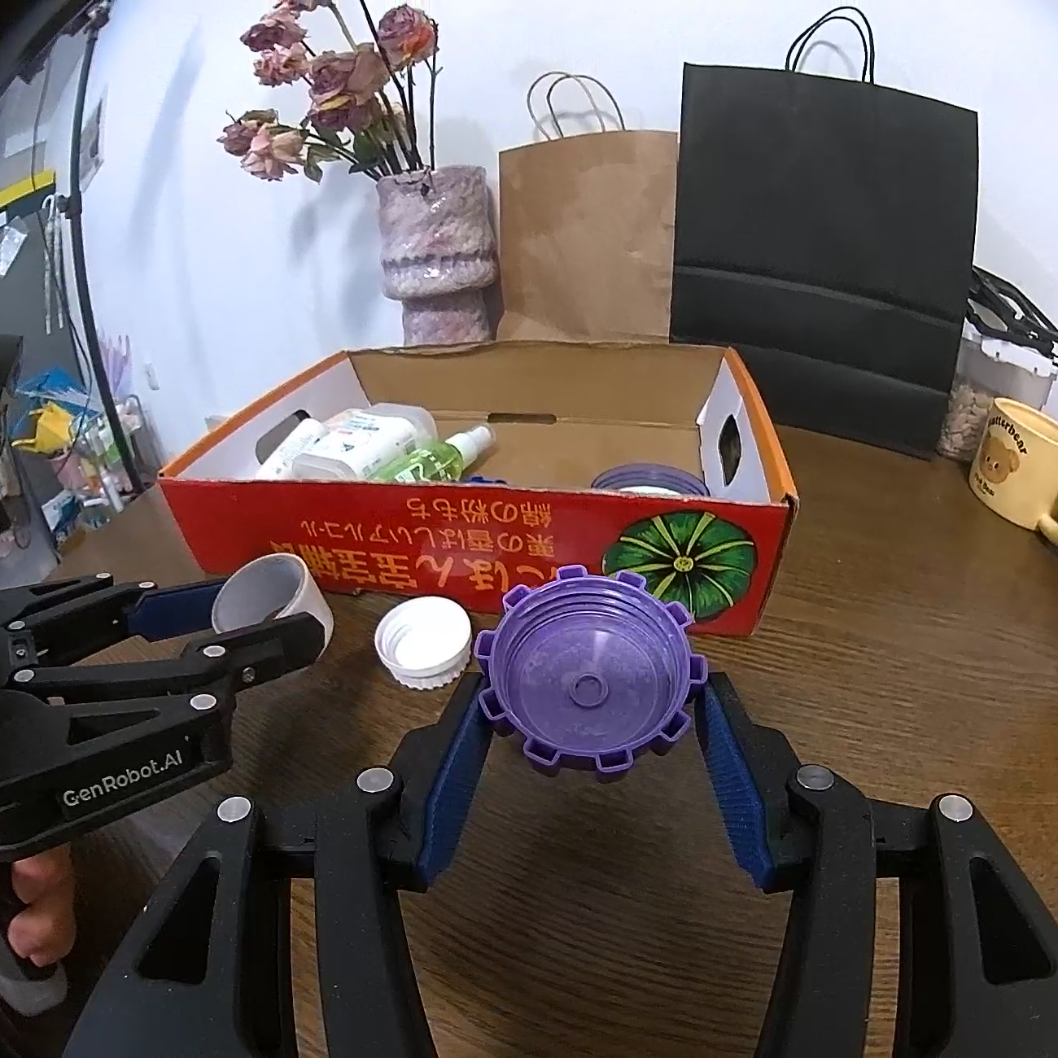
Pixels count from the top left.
If the camera were pointing due south, would the bear mug be west or east of the purple ridged lid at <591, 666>?
a. east b. west

b

In a mirror-image copy of the picture, is the bear mug farther right than the vase?
a. yes b. no

b

If a loop walks image rows from top to bottom, which of the vase or the purple ridged lid does it hit last?
a. the purple ridged lid b. the vase

a

Nudging the black bag at <826, 207> so it sits nearer the image's vertical centre line means moving it which way, left or right?
a. right b. left

b

